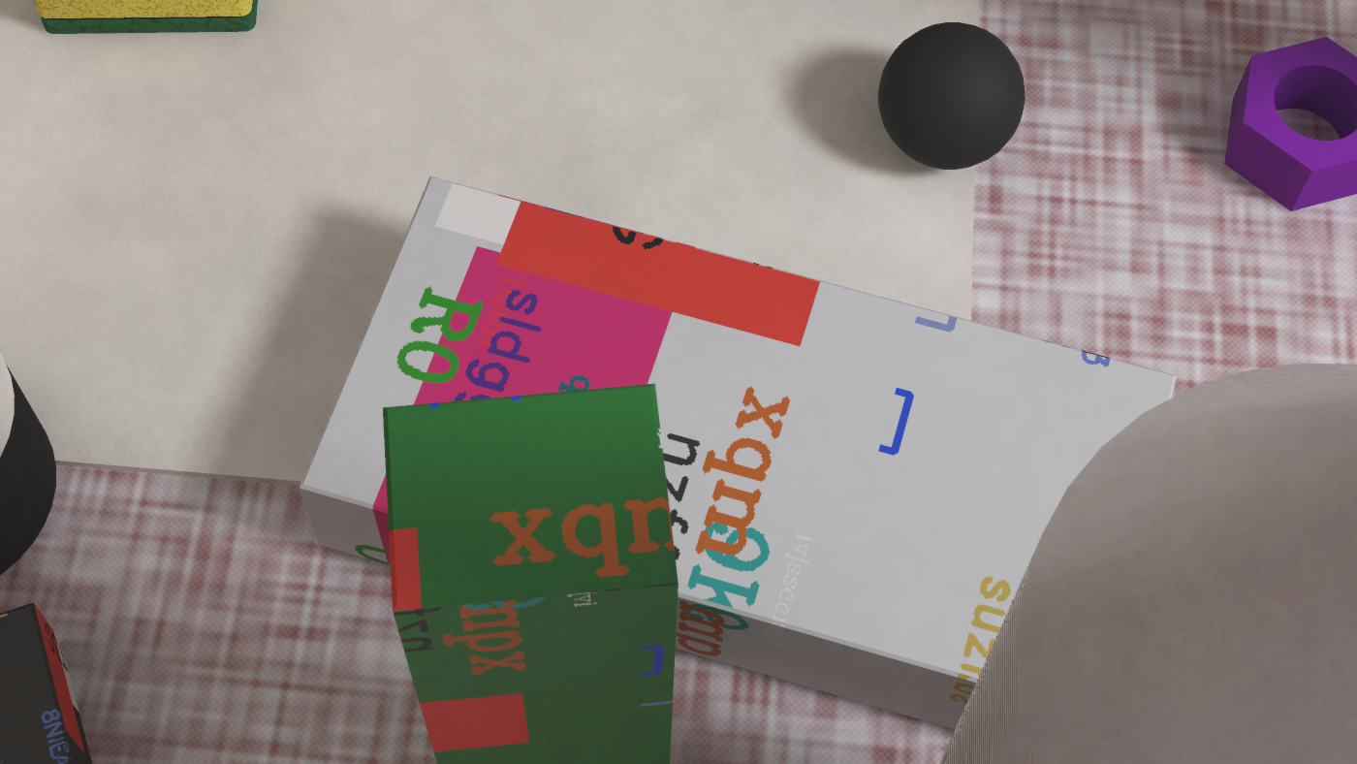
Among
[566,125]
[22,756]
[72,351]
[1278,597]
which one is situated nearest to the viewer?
[1278,597]

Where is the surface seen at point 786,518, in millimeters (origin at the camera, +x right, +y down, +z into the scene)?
(25, 31, 479)

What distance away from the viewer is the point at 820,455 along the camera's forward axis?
1.597ft

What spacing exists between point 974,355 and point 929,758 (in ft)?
0.316

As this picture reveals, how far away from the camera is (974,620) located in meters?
0.469

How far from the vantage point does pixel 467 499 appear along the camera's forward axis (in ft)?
1.050

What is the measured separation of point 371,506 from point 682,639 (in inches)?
3.14

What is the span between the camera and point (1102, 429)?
19.34 inches

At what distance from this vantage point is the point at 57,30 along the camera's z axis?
0.578 m

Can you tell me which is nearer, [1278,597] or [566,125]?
[1278,597]

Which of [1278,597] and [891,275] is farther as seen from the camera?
[891,275]

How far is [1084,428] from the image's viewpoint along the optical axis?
0.491m

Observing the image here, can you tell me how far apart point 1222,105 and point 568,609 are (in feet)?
1.082

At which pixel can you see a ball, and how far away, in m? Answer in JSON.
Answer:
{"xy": [951, 95], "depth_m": 0.534}

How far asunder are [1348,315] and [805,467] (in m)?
0.165

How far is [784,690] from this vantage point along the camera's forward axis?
1.643 feet

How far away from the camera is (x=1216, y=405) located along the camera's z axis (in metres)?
0.259

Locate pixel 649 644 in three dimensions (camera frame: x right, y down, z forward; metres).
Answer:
(-0.005, 0.042, 0.337)
